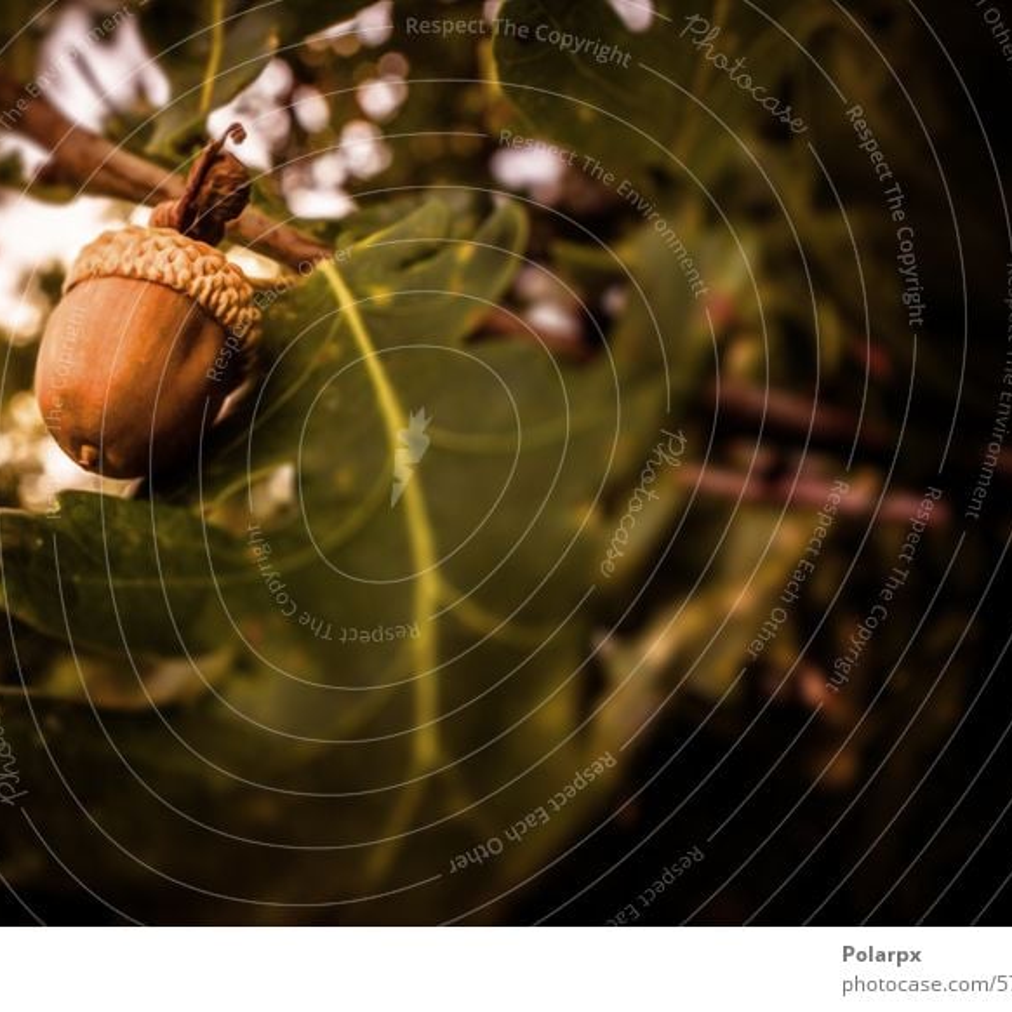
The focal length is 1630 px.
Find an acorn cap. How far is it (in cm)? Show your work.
Pixel: (173, 272)
Opposite edges: (91, 242), (258, 310)
Span in the image = √((258 − 91)² + (310 − 242)²) = 180 px
Physical span ≈ 1.5 cm
Distance = focal length × physical span ÷ span in the image = 1630 × 1.5 ÷ 180 = 13.6 cm
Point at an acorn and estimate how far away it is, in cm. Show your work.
Pixel: (150, 331)
Opposite edges: (94, 470), (237, 126)
Span in the image = √((237 − 94)² + (470 − 126)²) = 373 px
Physical span ≈ 3.0 cm
Distance = focal length × physical span ÷ span in the image = 1630 × 3.0 ÷ 373 = 13.1 cm
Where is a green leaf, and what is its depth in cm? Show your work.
Pixel: (320, 612)
Opposite edges: (42, 884), (668, 272)
Span in the image = √((668 − 42)² + (884 − 272)²) = 875 px
Physical span ≈ 8.5 cm
Distance = focal length × physical span ÷ span in the image = 1630 × 8.5 ÷ 875 = 15.8 cm
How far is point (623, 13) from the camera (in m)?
0.154
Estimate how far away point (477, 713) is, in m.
0.156
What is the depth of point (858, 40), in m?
0.172
